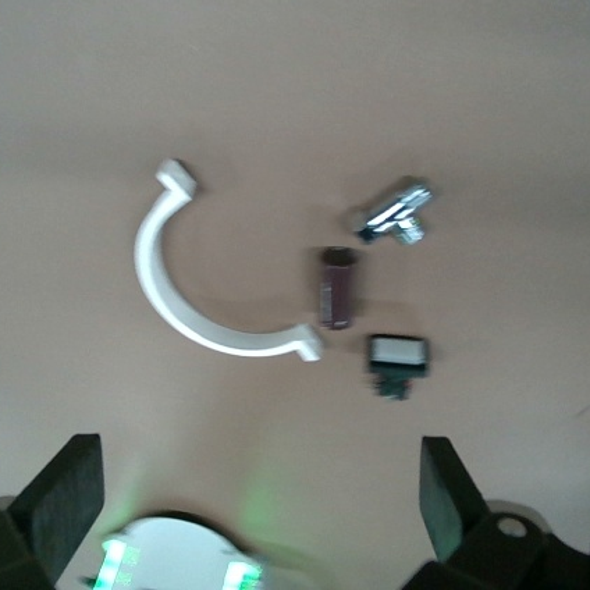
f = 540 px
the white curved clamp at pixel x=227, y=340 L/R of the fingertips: left
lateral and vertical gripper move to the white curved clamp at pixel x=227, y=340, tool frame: left 0.05 m, down 0.03 m
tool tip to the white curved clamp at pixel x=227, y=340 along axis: 0.30 m
